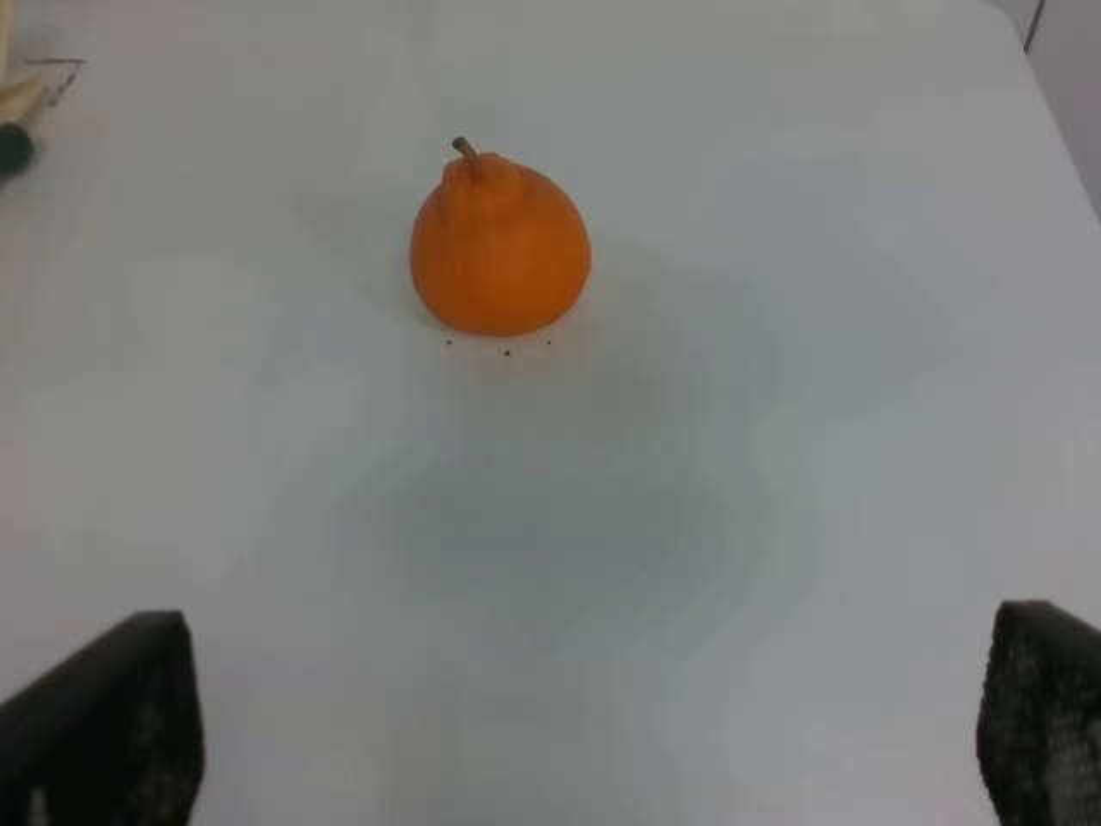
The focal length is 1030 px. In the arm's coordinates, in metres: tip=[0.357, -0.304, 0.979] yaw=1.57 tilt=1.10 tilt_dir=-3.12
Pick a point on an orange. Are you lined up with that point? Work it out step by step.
Orange: at (498, 252)
Where the gripper would land, going straight down: below the picture
Gap right in the picture ≈ -0.032 m
Gap up in the picture ≈ 0.291 m
Picture right, in the arm's axes = (cos(yaw), sin(yaw)) = (cos(1.57), sin(1.57)) = (0.001, 1.000)
Picture up, in the arm's axes = (-sin(yaw), cos(yaw)) = (-1.000, 0.001)
Move = gap right * picture right + gap up * picture up = -0.032 * (0.001, 1.000) + 0.291 * (-1.000, 0.001) = (-0.291, -0.032) m
New position = tip + move = (0.357, -0.304) + (-0.291, -0.032) = (0.066, -0.336) m
Distance to move = sqrt((-0.291)^2 + (-0.032)^2) = 0.293 m
Lined up (within 0.02 m)? 0.293 >= 0.02, so no
